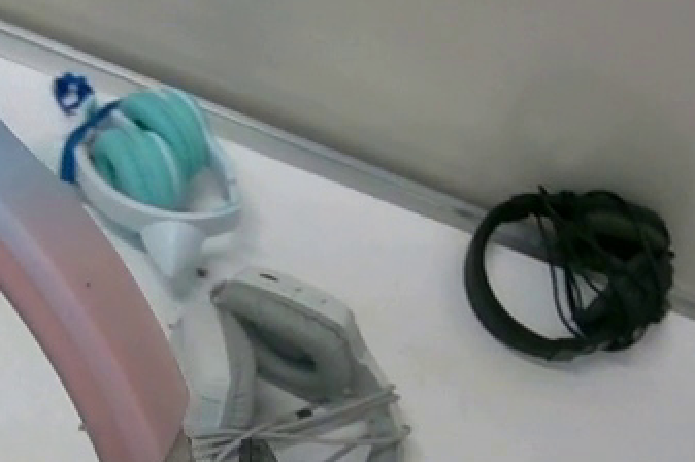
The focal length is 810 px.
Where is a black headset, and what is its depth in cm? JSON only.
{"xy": [609, 244], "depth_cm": 71.2}
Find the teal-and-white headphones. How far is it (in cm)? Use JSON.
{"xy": [141, 149], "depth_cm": 64.6}
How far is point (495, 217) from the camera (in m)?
0.731
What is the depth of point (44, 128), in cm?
72.9
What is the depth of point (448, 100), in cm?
68.8
